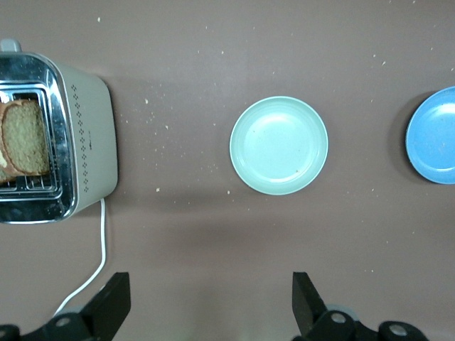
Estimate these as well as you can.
Is the bread slice near (24,156) neither right of the centre nor in the exact middle of the photo?
yes
If rows were numbered upward starting from the bottom edge, which of the toaster near (73,97) or the bread slice near (24,156) would be in a higher-numbered row?
the toaster
